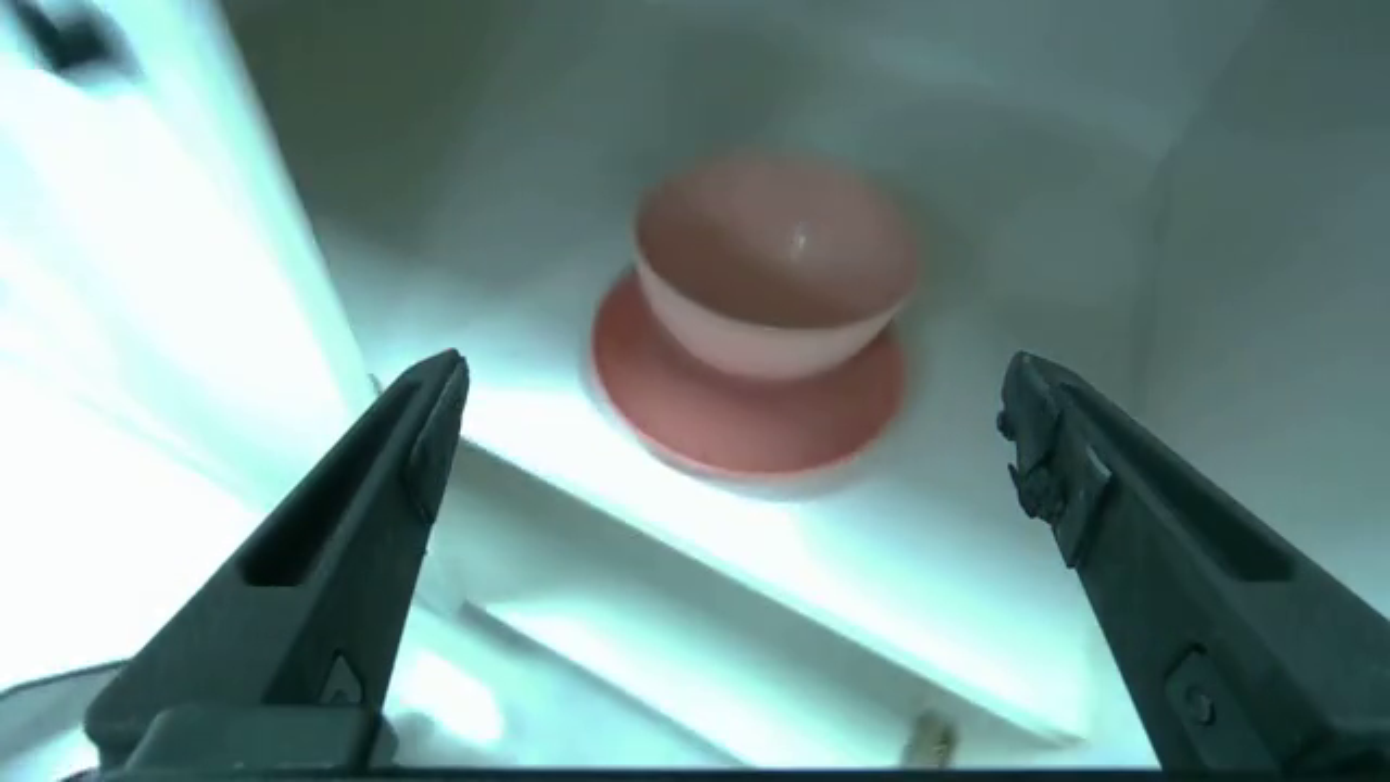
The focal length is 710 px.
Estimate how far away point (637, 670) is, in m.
0.54
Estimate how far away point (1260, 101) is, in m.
0.43
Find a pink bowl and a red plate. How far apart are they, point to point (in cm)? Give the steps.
Pink bowl: at (774, 242), depth ≈ 37.5 cm
Red plate: at (735, 426), depth ≈ 32.0 cm
Offset across the image ≈ 9.9 cm
Depth offset = 37.5 - 32.0 = 5.5 cm
Total distance = √(offset across the image² + depth offset²) = √(9.9² + 5.5²) = 11.3 cm
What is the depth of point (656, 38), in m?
0.53
